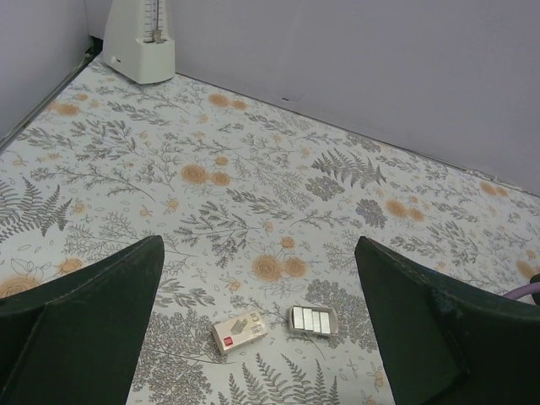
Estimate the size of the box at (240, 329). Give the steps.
Real span ≈ 5.6 cm
Edge pixels: (216, 341), (262, 320)
Span in pixels = sqrt((262 - 216)^2 + (341 - 320)^2) = 51 px
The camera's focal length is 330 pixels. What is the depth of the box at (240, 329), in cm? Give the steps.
Depth = focal length * real span / span in pixels = 330 * 5.6 / 51 = 36.2 cm
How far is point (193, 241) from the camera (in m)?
0.434
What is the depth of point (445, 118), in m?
0.687
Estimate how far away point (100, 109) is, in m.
0.532
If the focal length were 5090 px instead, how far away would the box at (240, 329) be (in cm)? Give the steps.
Depth = focal length * real span / span in pixels = 5090 * 5.6 / 51 = 558.9 cm
